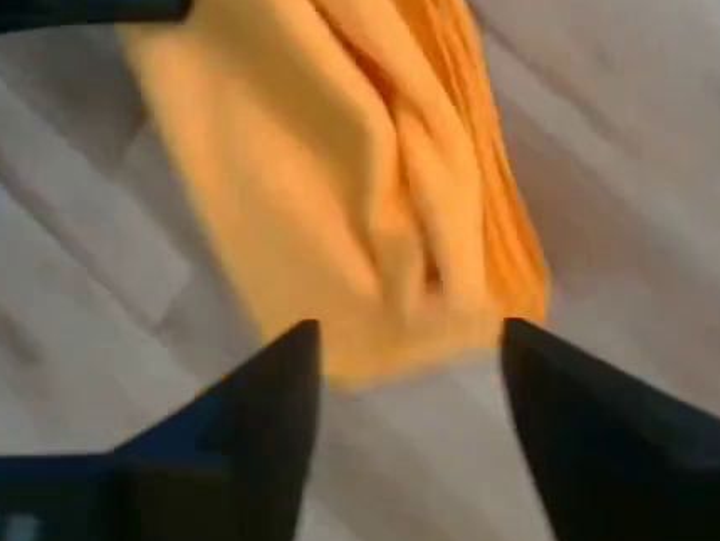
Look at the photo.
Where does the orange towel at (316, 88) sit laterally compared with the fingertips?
2.5 centimeters to the left
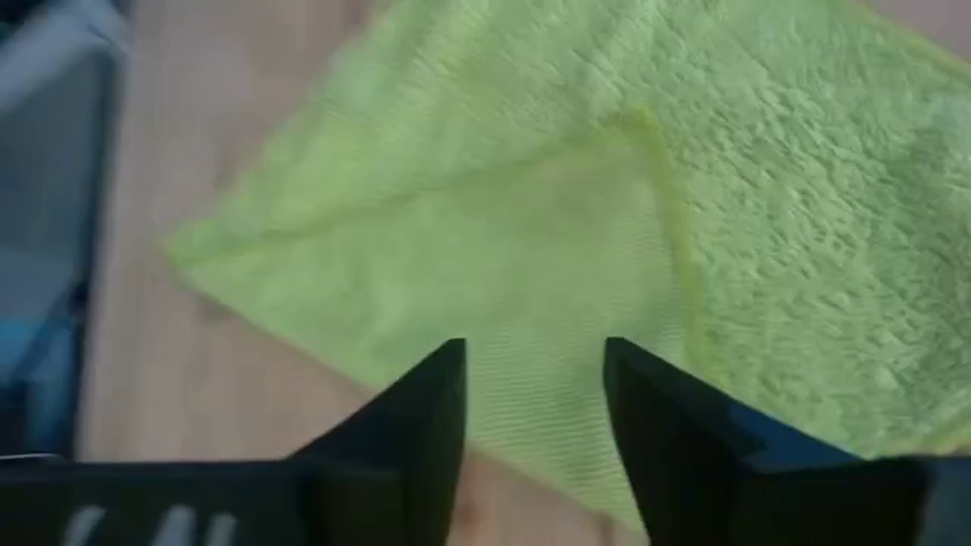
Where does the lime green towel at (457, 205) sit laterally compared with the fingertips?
2.5 centimeters to the left
